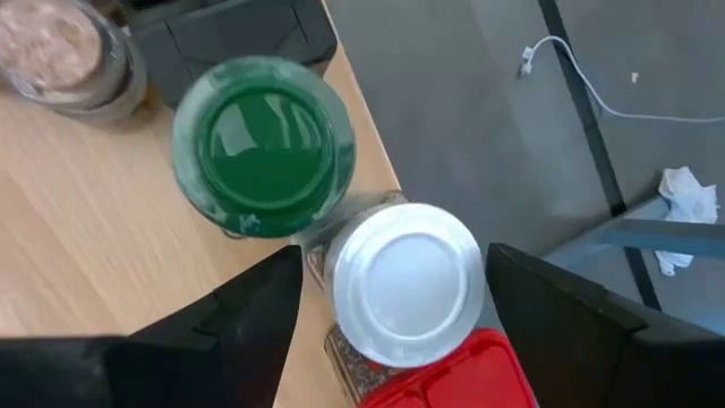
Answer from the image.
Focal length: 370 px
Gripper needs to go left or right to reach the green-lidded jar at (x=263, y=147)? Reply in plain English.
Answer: Aligning the TCP with the green-lidded jar at (x=263, y=147) requires a shift to the left.
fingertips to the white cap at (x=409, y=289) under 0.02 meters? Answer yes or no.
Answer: yes
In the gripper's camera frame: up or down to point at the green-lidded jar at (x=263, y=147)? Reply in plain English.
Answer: To be aimed dead at the green-lidded jar at (x=263, y=147), I should move in my camera view up.
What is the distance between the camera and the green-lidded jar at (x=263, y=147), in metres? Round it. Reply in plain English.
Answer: By my estimate, the green-lidded jar at (x=263, y=147) is 0.09 meters from the camera.
